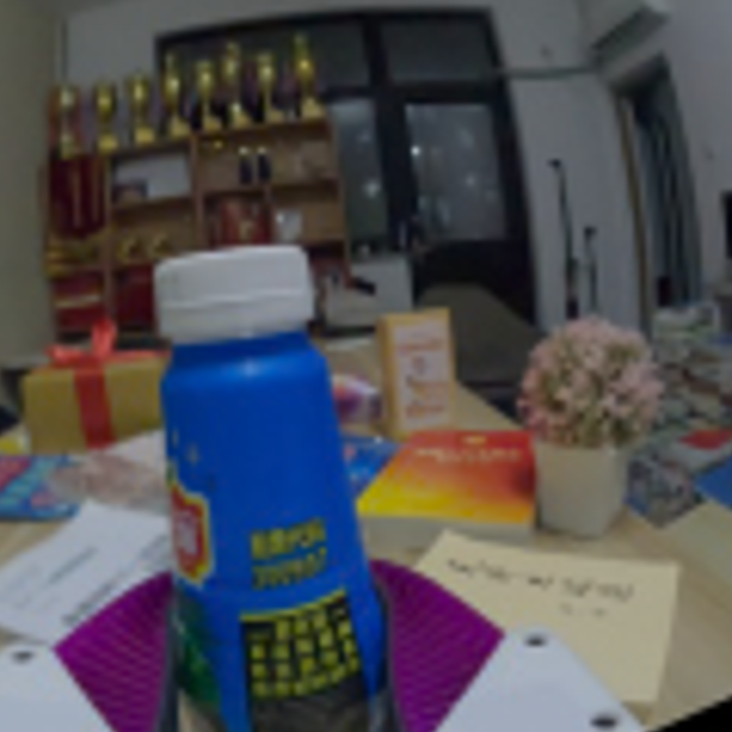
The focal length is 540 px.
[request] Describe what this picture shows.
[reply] A blue bottle with a white cap is held close to the camera in front of a cluttered table with papers, a book, a gift box and a potted plant, with a shelf of gold trophies and a dark-framed door behind.
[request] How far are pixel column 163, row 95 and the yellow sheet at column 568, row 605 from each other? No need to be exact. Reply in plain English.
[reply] roughly 334 cm
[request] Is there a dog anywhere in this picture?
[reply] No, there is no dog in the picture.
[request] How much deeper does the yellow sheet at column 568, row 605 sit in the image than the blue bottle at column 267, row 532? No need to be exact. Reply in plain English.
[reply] 19 cm behind.
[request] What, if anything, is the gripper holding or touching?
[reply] A blue bottle with a white cap
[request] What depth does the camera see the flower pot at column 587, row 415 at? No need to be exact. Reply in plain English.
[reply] About 36 cm.
